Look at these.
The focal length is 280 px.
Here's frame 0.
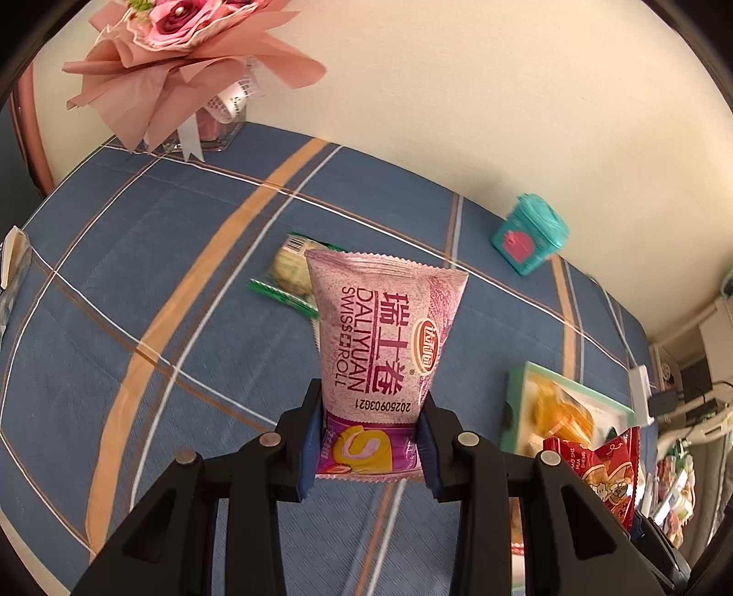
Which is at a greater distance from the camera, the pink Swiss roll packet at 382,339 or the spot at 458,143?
the spot at 458,143

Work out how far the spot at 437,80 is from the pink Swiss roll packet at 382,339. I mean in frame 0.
36.2 centimetres

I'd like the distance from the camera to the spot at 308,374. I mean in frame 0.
21.4 centimetres

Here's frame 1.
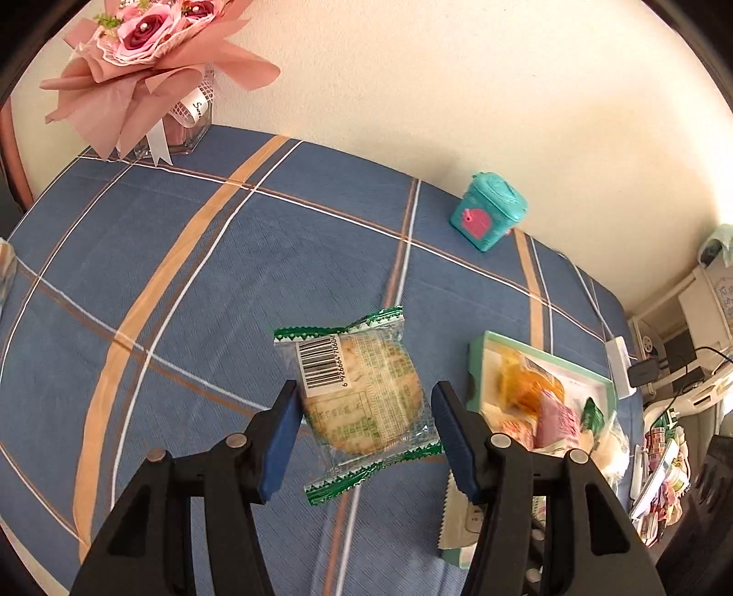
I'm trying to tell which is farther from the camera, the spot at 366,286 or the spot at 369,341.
the spot at 366,286

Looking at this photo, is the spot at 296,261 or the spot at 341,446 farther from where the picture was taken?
the spot at 296,261

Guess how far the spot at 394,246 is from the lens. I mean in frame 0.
29.4 centimetres

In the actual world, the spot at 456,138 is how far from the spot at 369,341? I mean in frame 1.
37.4 centimetres

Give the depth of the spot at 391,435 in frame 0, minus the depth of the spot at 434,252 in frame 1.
-23.4 centimetres

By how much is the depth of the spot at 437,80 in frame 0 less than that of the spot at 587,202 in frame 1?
9.1 centimetres

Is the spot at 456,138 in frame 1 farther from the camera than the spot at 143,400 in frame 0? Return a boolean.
true

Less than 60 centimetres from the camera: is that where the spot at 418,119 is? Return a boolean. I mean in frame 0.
true

